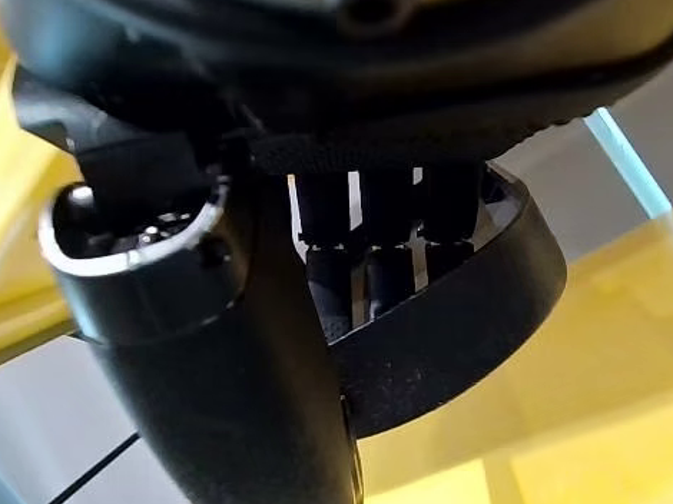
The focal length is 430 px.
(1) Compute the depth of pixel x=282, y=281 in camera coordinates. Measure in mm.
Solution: 73 millimeters.
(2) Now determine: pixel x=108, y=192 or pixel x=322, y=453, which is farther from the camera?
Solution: Pixel x=322, y=453.
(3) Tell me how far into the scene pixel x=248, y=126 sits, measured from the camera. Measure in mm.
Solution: 62 millimeters.
